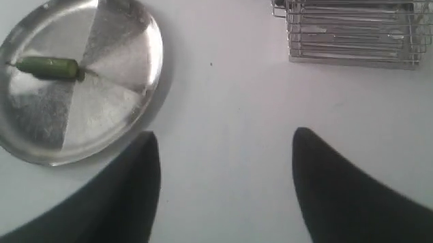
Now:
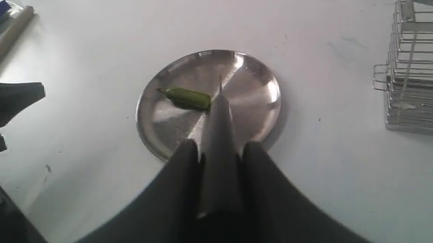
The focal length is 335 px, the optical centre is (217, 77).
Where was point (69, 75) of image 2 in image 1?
out of view
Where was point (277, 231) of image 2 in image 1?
on the gripper
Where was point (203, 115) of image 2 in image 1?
[72, 86]
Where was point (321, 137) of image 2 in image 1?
[215, 87]
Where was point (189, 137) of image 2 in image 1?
[58, 119]
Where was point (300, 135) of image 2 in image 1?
[191, 89]
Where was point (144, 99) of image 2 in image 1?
out of view
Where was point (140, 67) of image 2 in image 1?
out of view
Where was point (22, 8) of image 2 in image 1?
out of view
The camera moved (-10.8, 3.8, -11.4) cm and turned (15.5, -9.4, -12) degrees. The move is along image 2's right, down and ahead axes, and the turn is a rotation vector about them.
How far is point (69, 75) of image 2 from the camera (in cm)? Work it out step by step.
Same point in image 1: out of view, so can't triangulate
Estimated depth ~ 73.4 cm
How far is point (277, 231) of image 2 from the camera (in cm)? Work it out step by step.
Same point in image 1: it moves with the camera, so can't triangulate
Estimated depth ~ 6.3 cm
